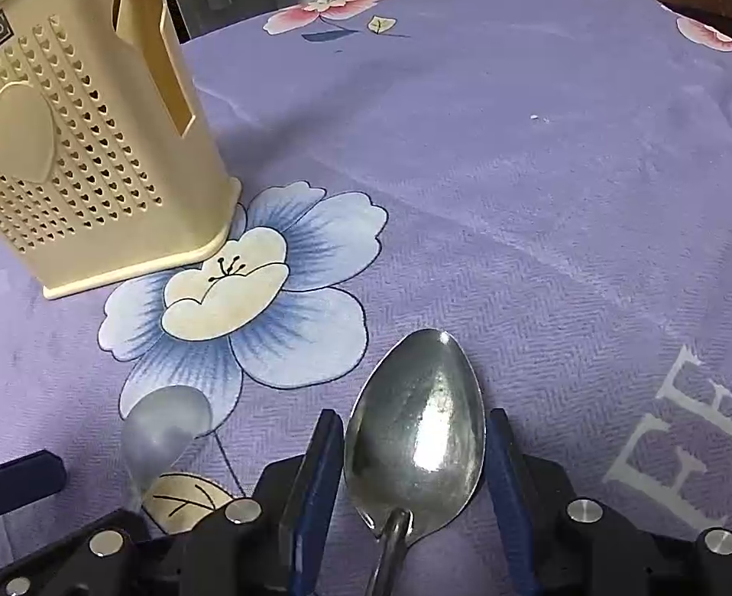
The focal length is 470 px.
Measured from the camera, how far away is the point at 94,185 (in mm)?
182

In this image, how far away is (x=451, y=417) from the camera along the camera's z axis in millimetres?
118

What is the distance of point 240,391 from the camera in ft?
0.53

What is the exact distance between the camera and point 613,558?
0.06 metres

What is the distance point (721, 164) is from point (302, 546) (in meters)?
0.23

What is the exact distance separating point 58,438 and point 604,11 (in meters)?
0.47

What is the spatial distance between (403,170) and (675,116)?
0.496ft

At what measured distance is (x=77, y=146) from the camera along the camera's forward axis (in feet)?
0.54

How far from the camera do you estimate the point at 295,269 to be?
0.20 metres

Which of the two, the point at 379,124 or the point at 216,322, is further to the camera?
the point at 379,124

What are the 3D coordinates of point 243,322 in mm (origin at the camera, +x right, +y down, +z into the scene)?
(-49, 10, 184)

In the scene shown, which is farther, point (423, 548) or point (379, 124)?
point (379, 124)

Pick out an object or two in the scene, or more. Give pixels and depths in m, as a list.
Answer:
- desk (603,188): 0.176 m

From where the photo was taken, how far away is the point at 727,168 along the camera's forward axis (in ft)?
0.55

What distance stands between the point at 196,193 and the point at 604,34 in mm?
301

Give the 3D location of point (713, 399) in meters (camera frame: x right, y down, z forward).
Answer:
(0.102, 0.030, 0.109)

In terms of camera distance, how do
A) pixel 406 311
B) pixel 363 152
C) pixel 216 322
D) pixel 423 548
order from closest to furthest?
pixel 423 548 < pixel 406 311 < pixel 216 322 < pixel 363 152

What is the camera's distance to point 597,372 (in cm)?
12.7
